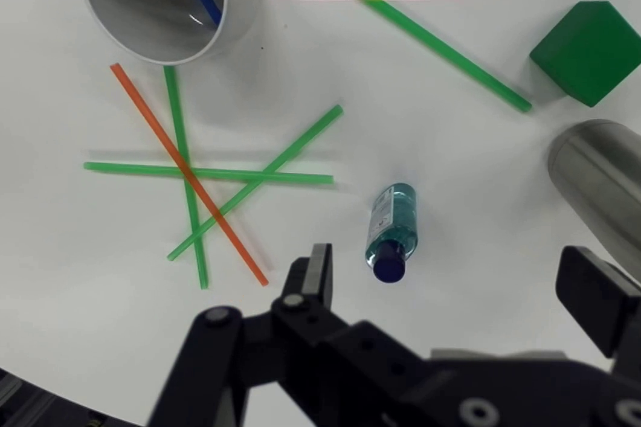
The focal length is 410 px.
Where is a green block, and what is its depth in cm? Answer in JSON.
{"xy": [591, 50], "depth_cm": 28.2}
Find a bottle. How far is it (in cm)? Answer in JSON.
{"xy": [392, 236], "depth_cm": 32.2}
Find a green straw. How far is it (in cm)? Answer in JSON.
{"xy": [432, 43], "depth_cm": 33.3}
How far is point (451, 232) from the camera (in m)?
0.412
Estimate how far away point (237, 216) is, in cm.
42.6
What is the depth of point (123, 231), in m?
0.448
